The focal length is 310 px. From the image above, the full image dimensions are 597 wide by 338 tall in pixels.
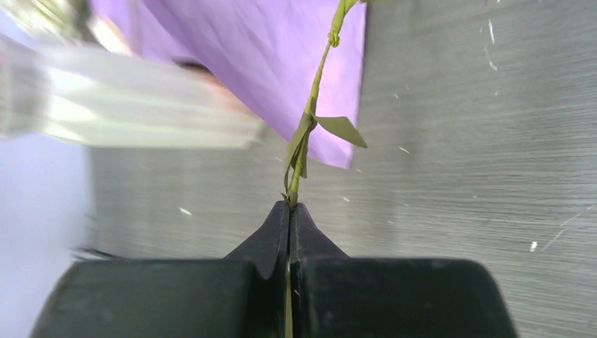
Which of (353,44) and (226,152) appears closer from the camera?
(353,44)

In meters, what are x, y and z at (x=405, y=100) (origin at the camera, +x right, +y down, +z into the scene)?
(0.097, -0.062, 0.280)

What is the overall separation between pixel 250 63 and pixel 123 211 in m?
0.390

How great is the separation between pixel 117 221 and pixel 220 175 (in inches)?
11.92

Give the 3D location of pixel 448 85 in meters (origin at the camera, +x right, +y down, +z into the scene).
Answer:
(0.127, -0.070, 0.260)

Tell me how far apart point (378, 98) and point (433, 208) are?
11.4cm

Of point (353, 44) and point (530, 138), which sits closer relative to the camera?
point (530, 138)

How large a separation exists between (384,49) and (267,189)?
0.200m

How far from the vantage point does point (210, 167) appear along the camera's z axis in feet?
1.396

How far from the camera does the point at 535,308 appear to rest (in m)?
0.236

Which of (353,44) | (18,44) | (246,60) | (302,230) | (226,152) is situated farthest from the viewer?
(226,152)

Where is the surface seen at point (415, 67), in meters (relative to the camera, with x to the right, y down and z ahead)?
(0.105, -0.090, 0.273)

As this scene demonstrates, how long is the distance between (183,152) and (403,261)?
1.514 ft

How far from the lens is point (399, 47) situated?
0.280 meters

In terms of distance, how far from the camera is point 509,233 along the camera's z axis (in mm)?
242

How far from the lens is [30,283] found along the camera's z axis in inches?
24.35

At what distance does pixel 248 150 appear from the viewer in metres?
0.386

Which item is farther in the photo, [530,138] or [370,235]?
[370,235]

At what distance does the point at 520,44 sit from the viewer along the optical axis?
9.13 inches

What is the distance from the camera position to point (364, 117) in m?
0.302

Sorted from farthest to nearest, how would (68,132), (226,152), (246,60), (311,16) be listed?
(226,152), (246,60), (311,16), (68,132)

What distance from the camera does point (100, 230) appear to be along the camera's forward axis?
0.618 meters

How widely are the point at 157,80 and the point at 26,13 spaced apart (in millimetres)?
570
